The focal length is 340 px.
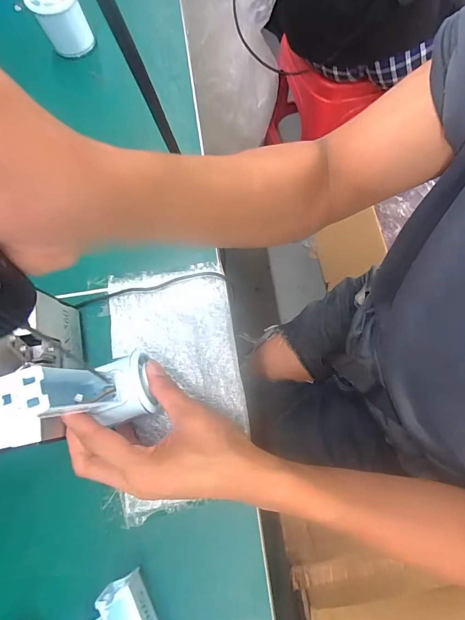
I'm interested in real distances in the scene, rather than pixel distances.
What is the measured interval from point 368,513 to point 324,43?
0.822m

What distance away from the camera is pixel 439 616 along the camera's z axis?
0.967 feet

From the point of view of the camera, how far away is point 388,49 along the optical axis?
0.624 m

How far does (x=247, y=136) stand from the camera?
975mm

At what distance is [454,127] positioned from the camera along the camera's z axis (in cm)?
19.7

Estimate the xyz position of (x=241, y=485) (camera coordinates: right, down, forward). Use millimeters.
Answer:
(11, 138, 269)

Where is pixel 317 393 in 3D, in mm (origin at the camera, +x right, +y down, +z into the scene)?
(127, 120, 477)

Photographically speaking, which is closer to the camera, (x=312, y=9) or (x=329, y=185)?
(x=329, y=185)

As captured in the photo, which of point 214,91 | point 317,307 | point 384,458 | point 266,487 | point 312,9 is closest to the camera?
point 266,487

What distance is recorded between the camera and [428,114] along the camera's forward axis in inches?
8.03

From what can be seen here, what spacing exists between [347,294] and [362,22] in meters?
0.506

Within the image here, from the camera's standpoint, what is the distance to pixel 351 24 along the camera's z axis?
594 millimetres

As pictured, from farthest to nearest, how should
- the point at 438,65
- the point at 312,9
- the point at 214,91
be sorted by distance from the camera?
1. the point at 214,91
2. the point at 312,9
3. the point at 438,65

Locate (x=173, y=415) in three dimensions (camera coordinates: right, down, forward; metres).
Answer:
(-0.043, 0.086, 0.285)

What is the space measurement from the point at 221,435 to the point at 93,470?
101mm

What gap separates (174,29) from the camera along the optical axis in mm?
462

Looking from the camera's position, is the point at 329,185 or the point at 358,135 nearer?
the point at 358,135

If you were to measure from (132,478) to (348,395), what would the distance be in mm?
322

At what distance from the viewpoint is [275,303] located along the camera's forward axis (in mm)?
1064

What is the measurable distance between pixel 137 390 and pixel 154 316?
0.089 m

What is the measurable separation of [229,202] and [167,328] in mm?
188

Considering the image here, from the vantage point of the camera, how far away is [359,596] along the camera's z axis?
0.540 meters

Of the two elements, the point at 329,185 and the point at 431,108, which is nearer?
the point at 431,108
